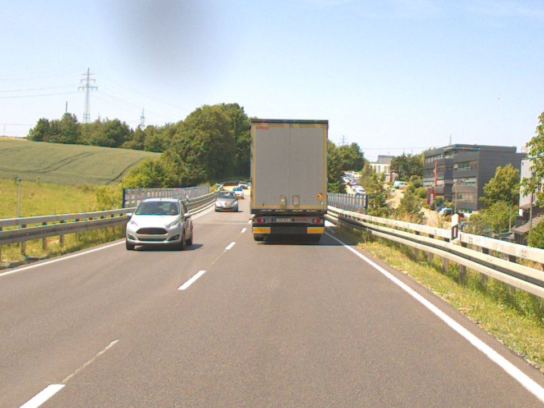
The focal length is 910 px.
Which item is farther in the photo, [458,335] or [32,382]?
[458,335]

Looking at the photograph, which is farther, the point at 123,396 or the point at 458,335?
the point at 458,335

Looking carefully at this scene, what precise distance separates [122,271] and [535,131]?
472 inches

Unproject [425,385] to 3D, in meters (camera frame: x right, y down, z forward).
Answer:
(1.29, 1.45, 7.52)

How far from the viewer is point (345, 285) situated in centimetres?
1633

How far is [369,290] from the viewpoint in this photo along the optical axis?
15.4 metres

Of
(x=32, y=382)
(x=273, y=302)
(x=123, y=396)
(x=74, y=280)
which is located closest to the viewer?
(x=123, y=396)

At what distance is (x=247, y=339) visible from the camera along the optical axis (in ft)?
32.9

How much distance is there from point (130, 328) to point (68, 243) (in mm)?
18888

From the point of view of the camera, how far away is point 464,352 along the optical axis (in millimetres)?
9128

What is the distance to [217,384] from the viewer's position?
7546 mm

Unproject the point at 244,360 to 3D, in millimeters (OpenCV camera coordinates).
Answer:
(-261, 1430, 8719)

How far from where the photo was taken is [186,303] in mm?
13454

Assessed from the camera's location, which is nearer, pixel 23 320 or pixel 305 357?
pixel 305 357

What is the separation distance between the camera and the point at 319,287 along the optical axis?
52.8 ft

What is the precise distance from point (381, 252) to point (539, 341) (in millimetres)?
14351

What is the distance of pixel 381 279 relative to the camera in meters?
17.8

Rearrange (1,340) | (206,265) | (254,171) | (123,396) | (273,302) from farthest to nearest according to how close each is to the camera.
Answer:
1. (254,171)
2. (206,265)
3. (273,302)
4. (1,340)
5. (123,396)

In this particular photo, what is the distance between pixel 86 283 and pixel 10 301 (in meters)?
2.76

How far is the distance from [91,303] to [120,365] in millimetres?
5234

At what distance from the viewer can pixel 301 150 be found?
29307 mm

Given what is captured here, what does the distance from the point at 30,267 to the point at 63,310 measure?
797 cm

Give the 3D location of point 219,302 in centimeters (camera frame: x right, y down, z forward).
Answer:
(-78, 140, 1356)
